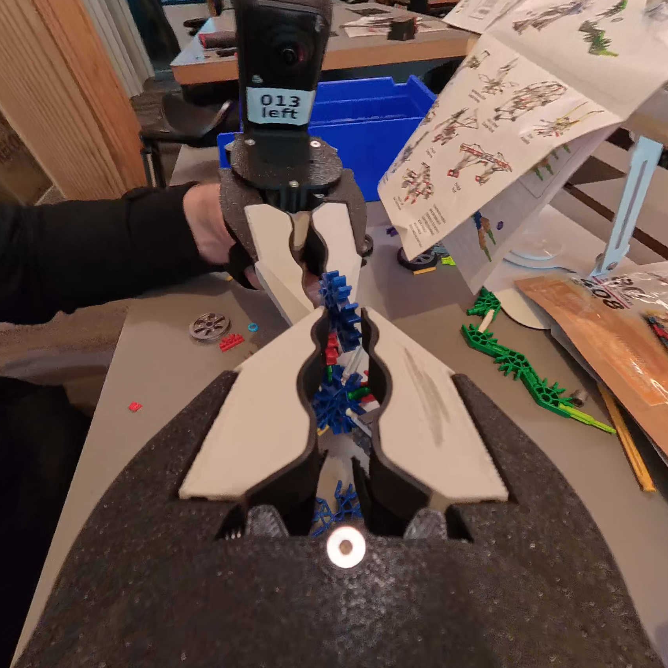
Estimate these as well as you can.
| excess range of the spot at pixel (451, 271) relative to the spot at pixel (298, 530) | 15.5 cm |
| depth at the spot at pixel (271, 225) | 19.5 cm |
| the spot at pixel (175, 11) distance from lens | 397.6 cm |
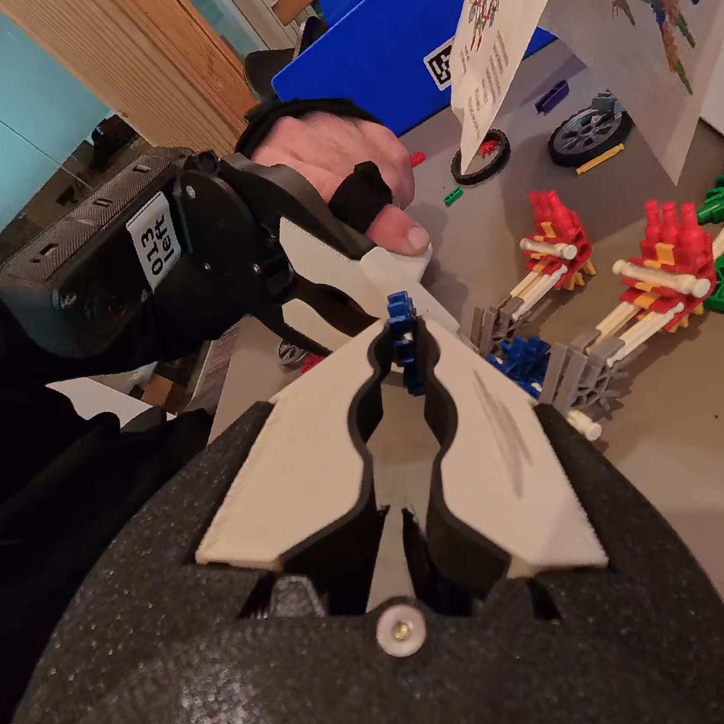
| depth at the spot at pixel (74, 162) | 265.7 cm |
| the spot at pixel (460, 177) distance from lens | 29.5 cm |
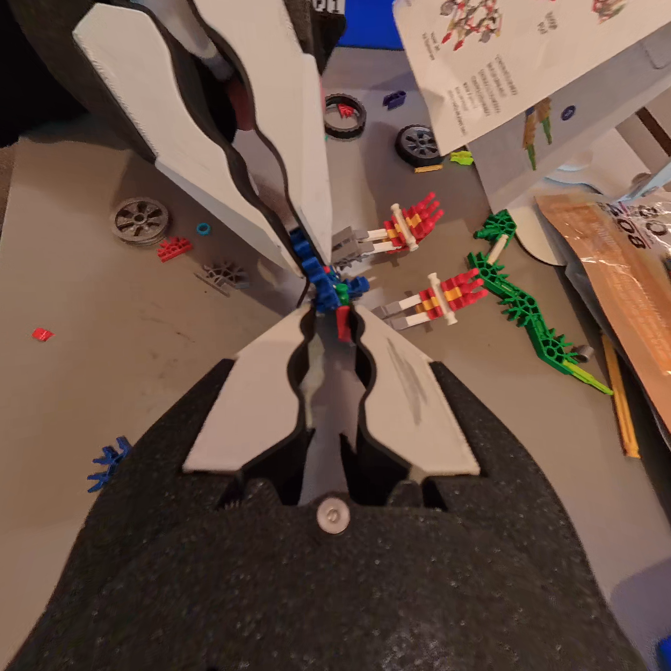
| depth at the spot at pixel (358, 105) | 25.5 cm |
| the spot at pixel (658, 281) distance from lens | 21.2 cm |
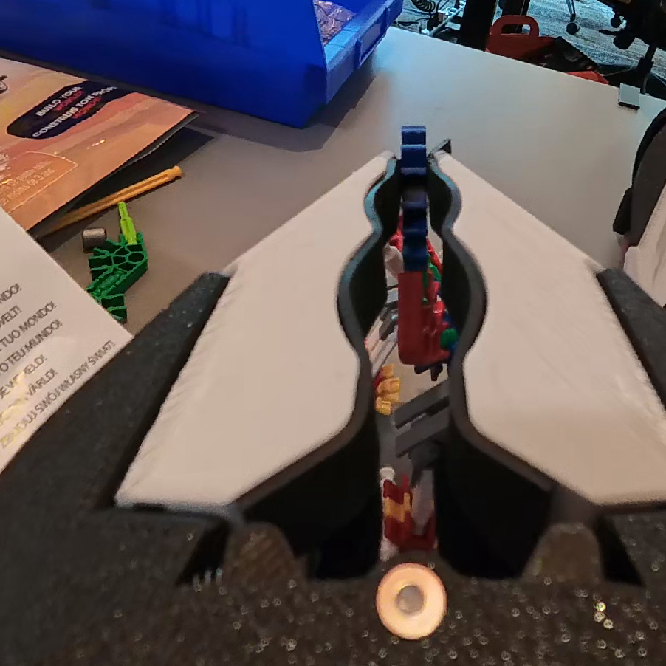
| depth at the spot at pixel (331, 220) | 10.7 cm |
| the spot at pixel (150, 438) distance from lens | 7.7 cm |
